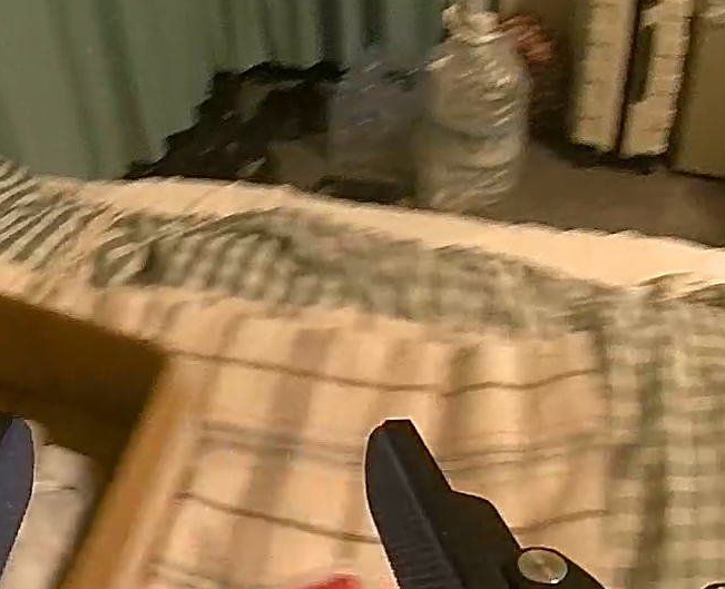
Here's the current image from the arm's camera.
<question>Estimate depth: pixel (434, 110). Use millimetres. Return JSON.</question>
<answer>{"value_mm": 1633}</answer>
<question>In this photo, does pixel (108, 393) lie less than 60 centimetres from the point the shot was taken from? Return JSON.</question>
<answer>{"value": true}</answer>
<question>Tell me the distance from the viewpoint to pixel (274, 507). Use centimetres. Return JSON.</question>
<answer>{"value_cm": 36.9}</answer>
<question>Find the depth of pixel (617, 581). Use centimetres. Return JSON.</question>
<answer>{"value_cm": 32.6}</answer>
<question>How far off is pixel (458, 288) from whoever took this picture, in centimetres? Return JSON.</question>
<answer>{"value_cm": 47.4}</answer>
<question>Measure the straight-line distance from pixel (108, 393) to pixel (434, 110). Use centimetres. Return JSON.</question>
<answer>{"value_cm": 141.0}</answer>
